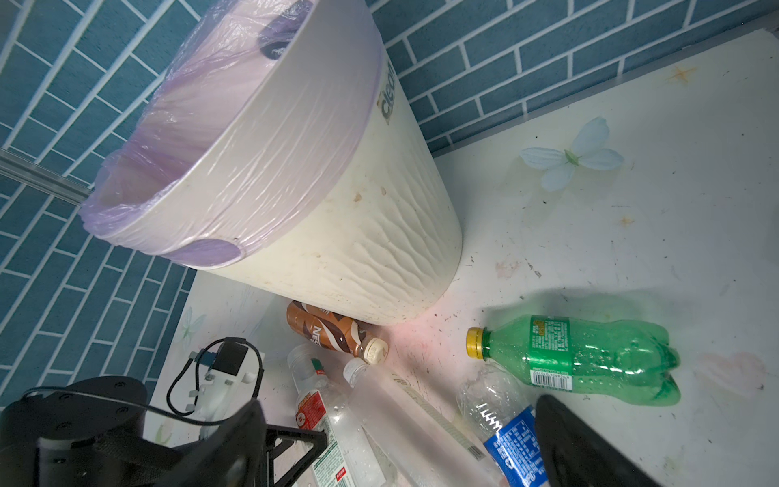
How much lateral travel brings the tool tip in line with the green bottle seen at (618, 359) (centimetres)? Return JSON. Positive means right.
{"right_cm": 17.7}

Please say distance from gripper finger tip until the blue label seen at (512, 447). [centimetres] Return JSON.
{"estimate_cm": 19.0}

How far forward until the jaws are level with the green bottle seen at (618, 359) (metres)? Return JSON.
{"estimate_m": 0.095}

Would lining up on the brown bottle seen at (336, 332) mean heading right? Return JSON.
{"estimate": false}

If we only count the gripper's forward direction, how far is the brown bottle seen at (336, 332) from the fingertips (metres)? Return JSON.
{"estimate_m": 0.234}

